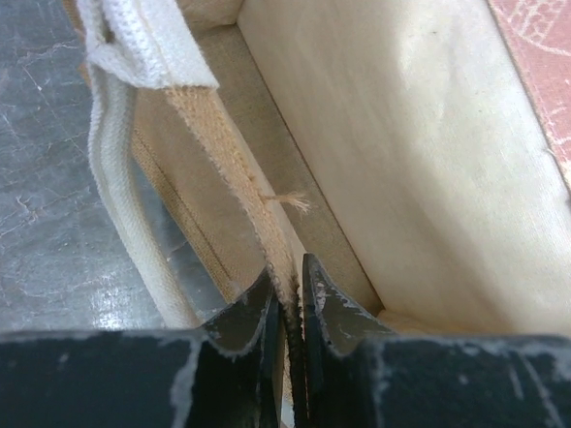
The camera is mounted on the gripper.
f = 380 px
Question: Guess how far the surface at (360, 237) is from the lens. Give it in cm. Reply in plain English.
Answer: Depth: 31.7 cm.

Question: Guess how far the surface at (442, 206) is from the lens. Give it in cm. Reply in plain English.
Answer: Depth: 21.7 cm.

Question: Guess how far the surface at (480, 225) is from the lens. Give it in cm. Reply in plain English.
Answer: Depth: 20.2 cm.

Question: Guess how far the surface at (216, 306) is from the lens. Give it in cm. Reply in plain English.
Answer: Depth: 32.7 cm.

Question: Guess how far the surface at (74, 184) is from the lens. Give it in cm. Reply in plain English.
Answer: Depth: 30.6 cm.

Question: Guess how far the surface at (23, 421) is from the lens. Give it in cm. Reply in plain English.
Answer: Depth: 3.0 cm.

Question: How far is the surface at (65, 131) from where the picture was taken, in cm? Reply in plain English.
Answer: About 30.8 cm from the camera.

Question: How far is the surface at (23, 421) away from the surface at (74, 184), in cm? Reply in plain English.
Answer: Around 31.5 cm.

